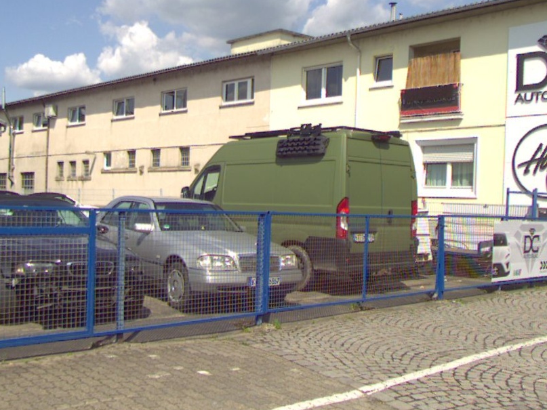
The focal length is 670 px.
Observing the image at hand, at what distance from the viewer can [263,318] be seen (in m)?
7.73

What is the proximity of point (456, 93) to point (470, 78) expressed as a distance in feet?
1.84

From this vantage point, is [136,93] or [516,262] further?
[136,93]

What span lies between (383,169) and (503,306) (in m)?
2.65

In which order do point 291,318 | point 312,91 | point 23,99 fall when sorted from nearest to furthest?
point 291,318 < point 312,91 < point 23,99

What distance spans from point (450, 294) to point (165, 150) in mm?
22002

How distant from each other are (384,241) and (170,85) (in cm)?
2334

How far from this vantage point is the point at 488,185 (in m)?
20.9

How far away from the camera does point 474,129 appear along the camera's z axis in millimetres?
21174

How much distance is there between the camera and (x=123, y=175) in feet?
111

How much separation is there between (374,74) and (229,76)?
727cm

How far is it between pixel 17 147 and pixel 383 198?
36.0m

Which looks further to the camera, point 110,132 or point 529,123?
point 110,132

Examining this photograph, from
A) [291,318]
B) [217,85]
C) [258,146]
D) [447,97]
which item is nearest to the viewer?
[291,318]

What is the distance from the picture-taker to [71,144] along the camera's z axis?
122ft

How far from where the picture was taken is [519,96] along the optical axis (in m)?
20.3

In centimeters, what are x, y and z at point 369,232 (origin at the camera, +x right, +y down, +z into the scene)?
(128, 37, 946)

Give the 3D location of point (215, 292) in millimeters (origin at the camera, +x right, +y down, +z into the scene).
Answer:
(-736, 1041, 8279)

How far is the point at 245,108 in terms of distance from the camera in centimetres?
2784

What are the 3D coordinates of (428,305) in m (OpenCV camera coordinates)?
(2.17, 1.38, 9.90)

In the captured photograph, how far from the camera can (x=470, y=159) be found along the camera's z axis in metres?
21.5

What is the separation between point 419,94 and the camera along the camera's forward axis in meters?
22.1

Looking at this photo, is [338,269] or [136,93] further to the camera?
[136,93]
